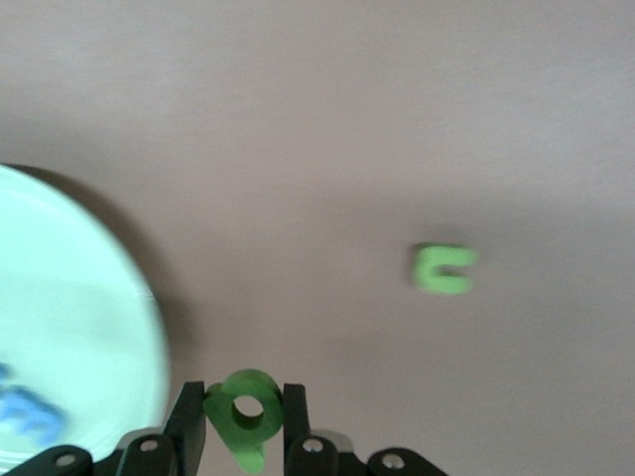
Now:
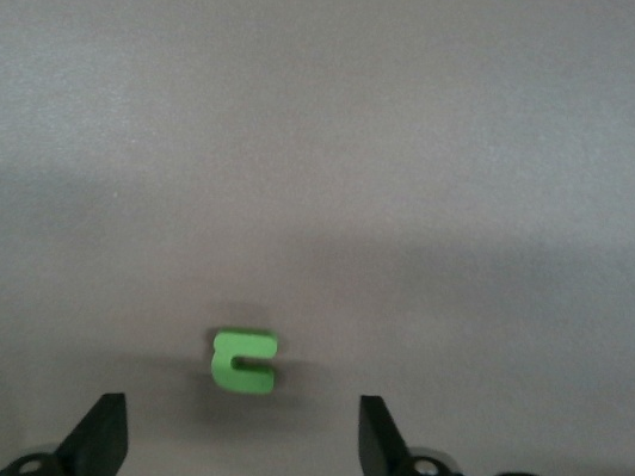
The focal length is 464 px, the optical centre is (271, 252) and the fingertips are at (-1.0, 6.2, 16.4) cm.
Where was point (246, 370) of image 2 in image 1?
[445, 275]
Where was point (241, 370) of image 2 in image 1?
[441, 276]
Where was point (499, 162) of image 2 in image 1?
out of view
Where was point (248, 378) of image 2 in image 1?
[448, 282]
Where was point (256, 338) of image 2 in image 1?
[457, 250]
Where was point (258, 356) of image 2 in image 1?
[457, 264]
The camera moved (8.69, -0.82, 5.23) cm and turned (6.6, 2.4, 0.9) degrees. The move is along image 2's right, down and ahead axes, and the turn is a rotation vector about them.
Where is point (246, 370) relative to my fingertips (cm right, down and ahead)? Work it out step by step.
Match in image 1: (445, 275)
Lens distortion: small
With the camera's turn undone = (445, 275) rotated by (-6.6, -2.4, -0.9) degrees = (426, 326)
Parallax in x = 426 - 246 = 180 px
Pixels from centre = 426 - 271 = 155 px
Depth = (focal length * move right - pixels from centre * move ahead) / parallax = (464 * 8.69 - 155 * 5.23) / 180 = (4032.16 - 810.65) / 180 = 3221.51 / 180 = 17.9 cm
Right of the camera = (x - centre x) * depth / focal length = (246 - 271) * 17.9 / 464 = -1.0 cm
Down from the camera = (y - centre y) * depth / focal length = (370 - 252) * 17.9 / 464 = 4.6 cm
Offset = (right, down, depth) - fingertips = (-1.0, 4.6, 17.9) - (-1.0, 6.2, 16.4) = (0.0, -1.6, 1.5) cm
Would the fingertips close on that exact spot? no
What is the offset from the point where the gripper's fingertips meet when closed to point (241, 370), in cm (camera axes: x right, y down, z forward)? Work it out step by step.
Match in image 1: (441, 276)
Lens distortion: small
With the camera's turn undone = (441, 276) rotated by (-6.6, -2.4, -0.9) degrees = (422, 327)
Parallax in x = 422 - 241 = 181 px
Pixels from centre = 422 - 271 = 151 px
Depth = (focal length * move right - pixels from centre * move ahead) / parallax = (464 * 8.69 - 151 * 5.23) / 181 = (4032.16 - 789.73) / 181 = 3242.43 / 181 = 17.9 cm
Right of the camera = (x - centre x) * depth / focal length = (241 - 271) * 17.9 / 464 = -1.2 cm
Down from the camera = (y - centre y) * depth / focal length = (370 - 252) * 17.9 / 464 = 4.6 cm
Offset = (right, down, depth) - fingertips = (-1.2, 4.6, 17.9) - (-1.0, 6.2, 16.4) = (-0.2, -1.6, 1.5) cm
Would the fingertips close on that exact spot? no
